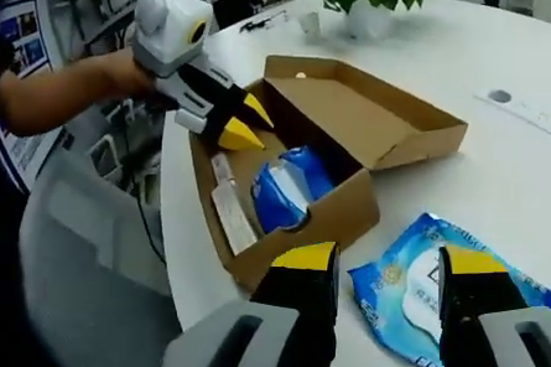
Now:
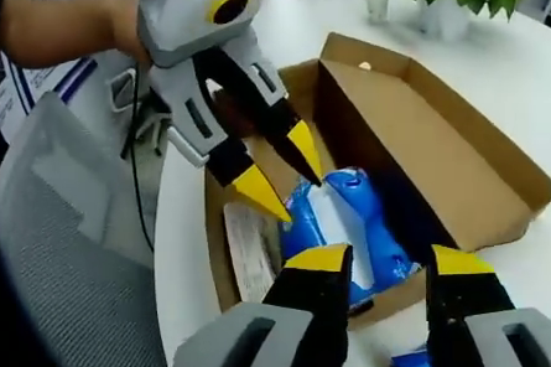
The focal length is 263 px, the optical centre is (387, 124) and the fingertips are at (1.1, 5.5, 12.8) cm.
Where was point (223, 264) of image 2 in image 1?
[216, 226]
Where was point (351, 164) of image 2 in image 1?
[297, 145]
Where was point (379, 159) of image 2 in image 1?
[317, 137]
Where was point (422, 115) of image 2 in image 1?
[350, 100]
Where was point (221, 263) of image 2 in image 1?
[214, 226]
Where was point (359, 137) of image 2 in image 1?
[301, 125]
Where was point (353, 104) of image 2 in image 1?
[293, 105]
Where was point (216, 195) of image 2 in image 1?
[205, 173]
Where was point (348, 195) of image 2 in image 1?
[294, 159]
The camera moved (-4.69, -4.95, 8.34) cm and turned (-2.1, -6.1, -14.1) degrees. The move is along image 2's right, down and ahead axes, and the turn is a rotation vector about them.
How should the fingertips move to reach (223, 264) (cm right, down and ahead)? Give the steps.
Match in image 1: (216, 226)
Lens distortion: too large to triangulate
Depth by eye ~ 13.8 cm
Right of the camera ~ -11.5 cm
Down from the camera ~ 9.8 cm
Offset = (right, down, depth) - fingertips = (-11.5, 9.8, 13.8) - (1.1, 5.5, 12.8) = (-12.6, 4.3, 1.0) cm
Between the fingers? no
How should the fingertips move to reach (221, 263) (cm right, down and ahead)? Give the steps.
Match in image 1: (214, 226)
Lens distortion: too large to triangulate
Depth by eye ~ 13.6 cm
Right of the camera ~ -11.5 cm
Down from the camera ~ 9.6 cm
Offset = (right, down, depth) - fingertips = (-11.5, 9.6, 13.6) - (1.1, 5.5, 12.8) = (-12.6, 4.1, 0.8) cm
Between the fingers? no
